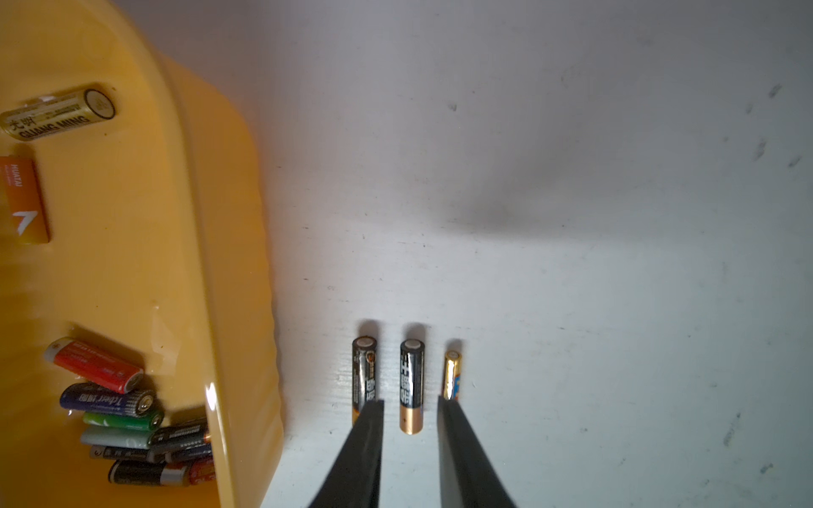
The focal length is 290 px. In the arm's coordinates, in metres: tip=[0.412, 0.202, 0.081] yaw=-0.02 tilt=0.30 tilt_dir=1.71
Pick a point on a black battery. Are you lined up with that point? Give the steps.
Black battery: pixel (365, 344)
Going straight down, the gripper lands at: (412, 328)
Gap right in the picture ≈ -0.025 m
Gap up in the picture ≈ -0.005 m
Picture right, in the arm's axes = (cos(yaw), sin(yaw)) = (cos(-0.02), sin(-0.02)) = (1.000, -0.020)
Picture up, in the arm's axes = (-sin(yaw), cos(yaw)) = (0.020, 1.000)
Move = gap right * picture right + gap up * picture up = -0.025 * (1.000, -0.020) + (-0.005) * (0.020, 1.000) = (-0.025, -0.005) m
Goal = tip + move = (0.412, 0.202) + (-0.025, -0.005) = (0.387, 0.197) m
Distance to move = sqrt((-0.025)^2 + (-0.005)^2) = 0.025 m
Lined up (within 0.02 m)? 0.025 >= 0.02, so no
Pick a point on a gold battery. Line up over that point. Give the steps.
Gold battery: pixel (83, 106)
Going straight down, the gripper lands at: (412, 328)
Gap right in the picture ≈ -0.157 m
Gap up in the picture ≈ 0.106 m
Picture right, in the arm's axes = (cos(yaw), sin(yaw)) = (cos(-0.02), sin(-0.02)) = (1.000, -0.020)
Picture up, in the arm's axes = (-sin(yaw), cos(yaw)) = (0.020, 1.000)
Move = gap right * picture right + gap up * picture up = -0.157 * (1.000, -0.020) + 0.106 * (0.020, 1.000) = (-0.155, 0.109) m
Goal = tip + move = (0.412, 0.202) + (-0.155, 0.109) = (0.257, 0.311) m
Distance to move = sqrt((-0.155)^2 + 0.109^2) = 0.189 m
Lined up already (within 0.02 m)? 0.189 >= 0.02, so no
